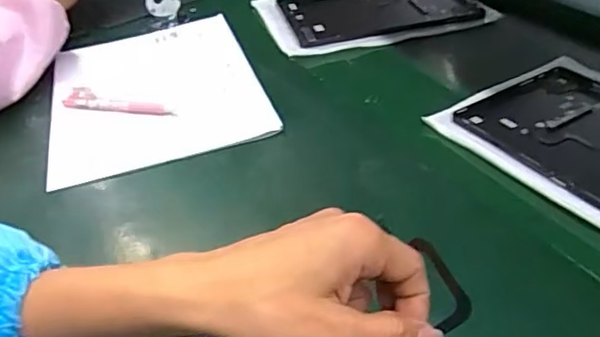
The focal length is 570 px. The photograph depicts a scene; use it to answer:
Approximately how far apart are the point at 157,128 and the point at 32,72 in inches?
6.29

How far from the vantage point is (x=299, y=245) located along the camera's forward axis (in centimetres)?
24.8

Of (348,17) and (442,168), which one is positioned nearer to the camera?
(442,168)

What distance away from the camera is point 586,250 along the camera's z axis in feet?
1.308

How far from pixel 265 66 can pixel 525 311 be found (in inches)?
16.79

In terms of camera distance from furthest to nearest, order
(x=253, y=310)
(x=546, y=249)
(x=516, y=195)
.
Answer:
(x=516, y=195) > (x=546, y=249) > (x=253, y=310)

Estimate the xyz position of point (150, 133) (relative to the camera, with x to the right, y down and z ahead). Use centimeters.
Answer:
(-16.3, -3.9, 62.5)

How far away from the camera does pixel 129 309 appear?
234 mm

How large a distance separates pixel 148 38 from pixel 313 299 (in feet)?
1.924

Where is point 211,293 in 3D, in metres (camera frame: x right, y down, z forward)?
(-0.036, 0.051, 0.234)

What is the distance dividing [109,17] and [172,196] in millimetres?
444

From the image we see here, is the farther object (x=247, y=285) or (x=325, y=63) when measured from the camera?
(x=325, y=63)

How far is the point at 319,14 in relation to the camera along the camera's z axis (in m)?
0.772

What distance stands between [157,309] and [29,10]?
0.533m

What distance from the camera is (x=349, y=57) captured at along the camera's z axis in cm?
67.8

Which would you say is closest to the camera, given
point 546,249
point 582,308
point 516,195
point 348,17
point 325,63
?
point 582,308

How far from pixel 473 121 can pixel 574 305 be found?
0.217 meters

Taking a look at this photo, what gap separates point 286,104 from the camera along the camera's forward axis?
2.027ft

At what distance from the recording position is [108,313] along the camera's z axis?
0.235 meters

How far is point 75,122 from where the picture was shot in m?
0.618

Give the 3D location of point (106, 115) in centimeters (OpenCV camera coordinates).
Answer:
(-20.8, -5.7, 61.4)

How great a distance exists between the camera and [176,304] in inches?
9.14

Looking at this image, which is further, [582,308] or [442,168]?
[442,168]
